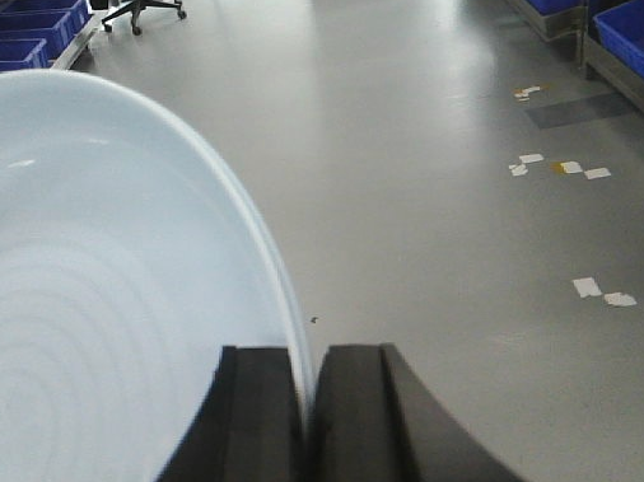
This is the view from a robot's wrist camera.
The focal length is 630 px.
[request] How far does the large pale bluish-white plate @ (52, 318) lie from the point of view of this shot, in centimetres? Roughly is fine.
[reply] Along the camera's viewing axis, the large pale bluish-white plate @ (52, 318) is 19 cm out.
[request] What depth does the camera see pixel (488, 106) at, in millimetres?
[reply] Relative to the camera, pixel (488, 106) sits at a depth of 2295 mm.
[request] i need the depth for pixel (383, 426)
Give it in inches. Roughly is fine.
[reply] Pixel (383, 426) is at a depth of 4 in.
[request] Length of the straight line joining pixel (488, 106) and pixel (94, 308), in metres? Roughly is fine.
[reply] Going straight from pixel (488, 106) to pixel (94, 308) covers 2.27 m.
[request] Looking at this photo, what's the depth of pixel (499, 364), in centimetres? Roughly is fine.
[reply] From the viewpoint of this photo, pixel (499, 364) is 138 cm away.
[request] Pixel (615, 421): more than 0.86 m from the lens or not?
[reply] Yes
